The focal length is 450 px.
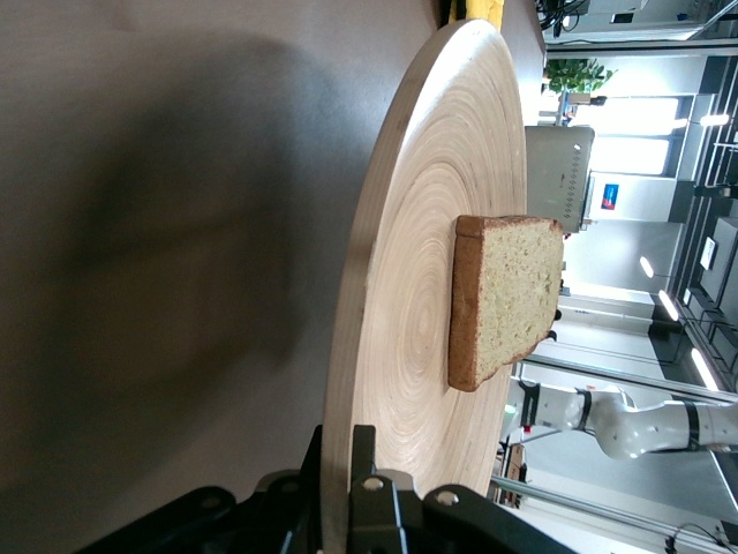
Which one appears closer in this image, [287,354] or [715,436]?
[287,354]

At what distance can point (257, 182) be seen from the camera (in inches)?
7.75

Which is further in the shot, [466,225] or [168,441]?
[466,225]

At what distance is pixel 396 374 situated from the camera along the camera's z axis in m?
0.216

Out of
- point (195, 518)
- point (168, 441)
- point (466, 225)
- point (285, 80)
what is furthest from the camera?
point (466, 225)

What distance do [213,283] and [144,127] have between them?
0.210 feet

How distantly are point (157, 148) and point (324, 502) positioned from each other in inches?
4.74

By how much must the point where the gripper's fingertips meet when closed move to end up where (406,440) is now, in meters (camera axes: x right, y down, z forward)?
(0.028, 0.020, 0.068)

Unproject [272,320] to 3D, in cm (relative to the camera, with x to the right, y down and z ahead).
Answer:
(-5.0, 1.9, 22.3)

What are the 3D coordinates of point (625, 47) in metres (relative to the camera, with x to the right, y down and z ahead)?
(0.832, -0.770, 1.456)

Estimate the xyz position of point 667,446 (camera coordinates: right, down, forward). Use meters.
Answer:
(0.685, 0.381, 1.030)

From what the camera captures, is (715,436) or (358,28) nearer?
(358,28)

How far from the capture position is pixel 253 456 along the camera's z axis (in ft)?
0.731

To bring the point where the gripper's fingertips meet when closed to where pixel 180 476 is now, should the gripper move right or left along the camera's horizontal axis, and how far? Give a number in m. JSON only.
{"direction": "left", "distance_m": 0.066}

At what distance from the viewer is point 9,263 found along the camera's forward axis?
0.362ft

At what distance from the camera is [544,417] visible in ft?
3.762

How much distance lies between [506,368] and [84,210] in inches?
11.83

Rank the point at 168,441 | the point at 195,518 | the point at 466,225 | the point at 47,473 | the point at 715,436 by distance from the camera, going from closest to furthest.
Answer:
the point at 195,518, the point at 47,473, the point at 168,441, the point at 466,225, the point at 715,436

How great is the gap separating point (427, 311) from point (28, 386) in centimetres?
17.6

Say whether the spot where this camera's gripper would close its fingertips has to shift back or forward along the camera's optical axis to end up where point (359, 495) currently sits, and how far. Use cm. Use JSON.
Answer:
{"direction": "back", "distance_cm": 5.1}

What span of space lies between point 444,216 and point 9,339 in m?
0.195

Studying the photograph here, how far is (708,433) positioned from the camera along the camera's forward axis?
1.007 m

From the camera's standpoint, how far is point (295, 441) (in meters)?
0.263

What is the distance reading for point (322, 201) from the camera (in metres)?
0.252

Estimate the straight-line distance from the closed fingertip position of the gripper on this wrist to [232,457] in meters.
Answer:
0.072

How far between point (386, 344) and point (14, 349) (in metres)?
0.133

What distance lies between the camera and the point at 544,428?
1210mm
